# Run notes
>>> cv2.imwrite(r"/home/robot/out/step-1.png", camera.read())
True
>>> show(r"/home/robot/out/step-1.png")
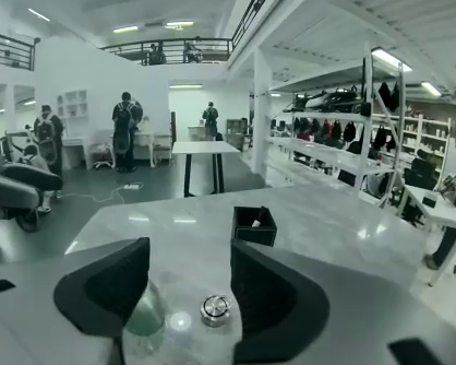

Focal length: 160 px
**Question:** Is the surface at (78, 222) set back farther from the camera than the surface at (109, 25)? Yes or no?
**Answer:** No

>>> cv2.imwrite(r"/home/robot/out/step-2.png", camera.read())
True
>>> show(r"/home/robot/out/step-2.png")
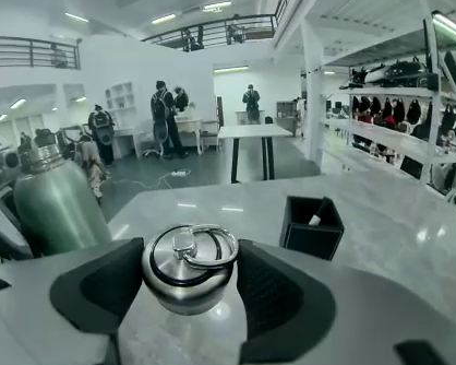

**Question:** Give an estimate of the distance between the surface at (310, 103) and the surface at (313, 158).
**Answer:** About 0.94 meters

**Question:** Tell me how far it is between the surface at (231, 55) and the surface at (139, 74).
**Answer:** About 2.78 meters

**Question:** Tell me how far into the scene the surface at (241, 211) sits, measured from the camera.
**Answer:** About 0.50 meters

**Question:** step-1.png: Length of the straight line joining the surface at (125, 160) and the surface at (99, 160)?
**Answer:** About 0.77 meters

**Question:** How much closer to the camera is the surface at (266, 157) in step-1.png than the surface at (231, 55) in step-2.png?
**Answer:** 0.93 meters

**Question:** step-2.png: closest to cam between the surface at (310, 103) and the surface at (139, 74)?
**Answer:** The surface at (310, 103)

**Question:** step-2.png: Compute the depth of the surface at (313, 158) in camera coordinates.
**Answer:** About 2.83 meters

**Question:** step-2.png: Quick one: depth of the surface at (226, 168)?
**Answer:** About 2.85 meters

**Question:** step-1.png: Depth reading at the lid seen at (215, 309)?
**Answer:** About 0.26 meters

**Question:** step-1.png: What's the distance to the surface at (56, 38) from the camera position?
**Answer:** About 1.77 meters

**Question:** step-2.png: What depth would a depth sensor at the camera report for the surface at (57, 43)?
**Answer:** About 2.03 meters

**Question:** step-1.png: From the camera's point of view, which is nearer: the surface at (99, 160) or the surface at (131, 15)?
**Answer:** The surface at (99, 160)

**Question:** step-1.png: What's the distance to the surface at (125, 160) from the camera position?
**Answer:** About 3.11 meters

